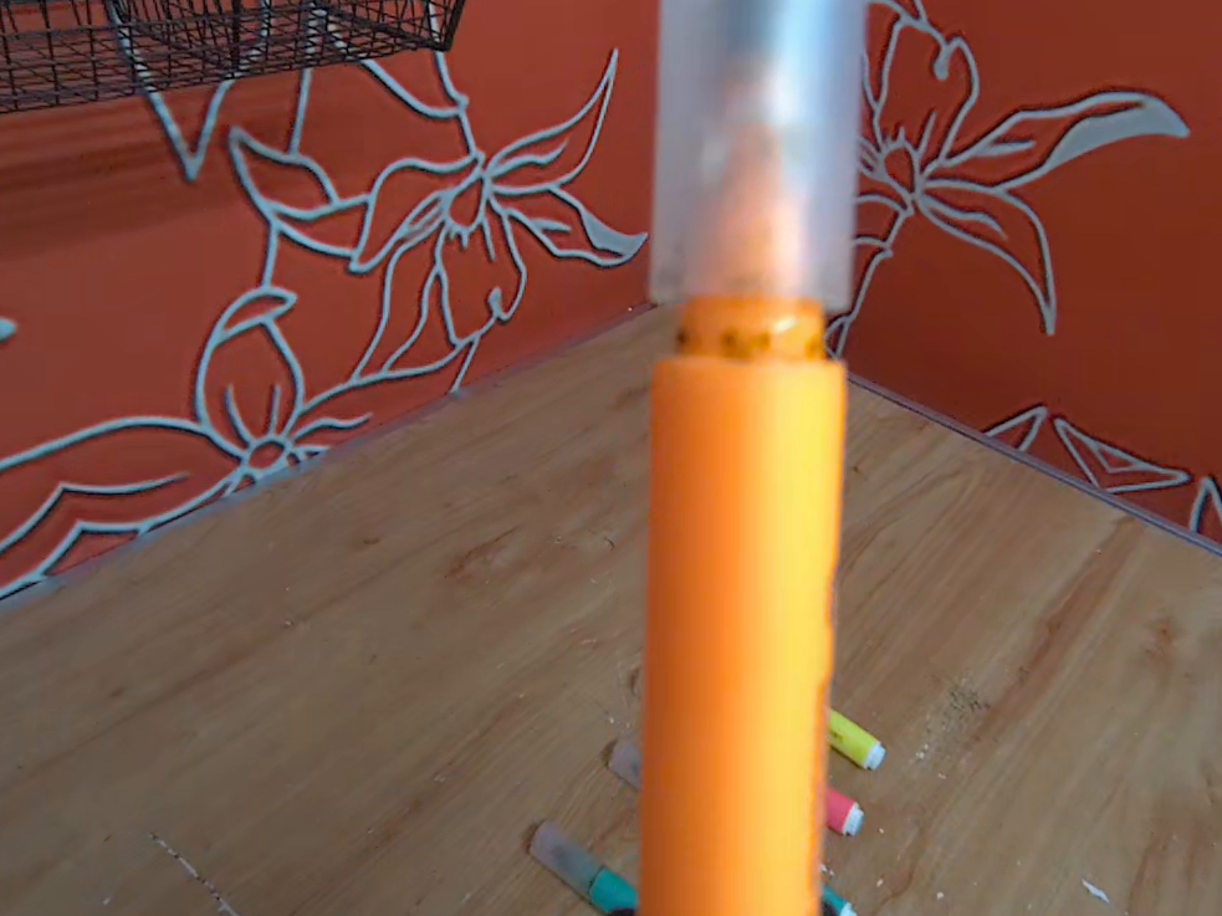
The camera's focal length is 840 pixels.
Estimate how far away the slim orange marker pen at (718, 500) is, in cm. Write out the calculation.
Physical span ≈ 1.3 cm
Endpoints: (652, 498), (838, 504)
Apparent span = √((838 − 652)² + (504 − 498)²) = 186 px
Distance = focal length × physical span / apparent span = 840 × 1.3 / 186 = 5.9 cm
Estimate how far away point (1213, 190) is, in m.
0.577
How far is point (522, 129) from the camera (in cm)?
66.0
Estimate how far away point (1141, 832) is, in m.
0.415
